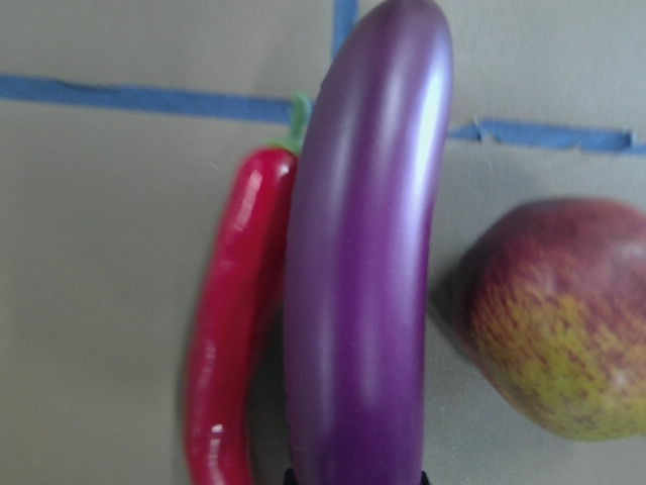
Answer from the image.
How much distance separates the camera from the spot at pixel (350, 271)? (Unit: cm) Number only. 10.7
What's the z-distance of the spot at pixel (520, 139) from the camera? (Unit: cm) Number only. 19.8
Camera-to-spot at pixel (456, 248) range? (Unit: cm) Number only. 19.7
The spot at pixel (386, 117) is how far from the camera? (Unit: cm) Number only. 10.9
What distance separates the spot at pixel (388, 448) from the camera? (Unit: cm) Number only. 11.1
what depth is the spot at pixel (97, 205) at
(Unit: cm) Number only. 18.8
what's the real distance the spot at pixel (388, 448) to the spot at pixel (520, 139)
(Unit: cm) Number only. 14.4
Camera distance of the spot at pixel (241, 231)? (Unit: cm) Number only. 16.6
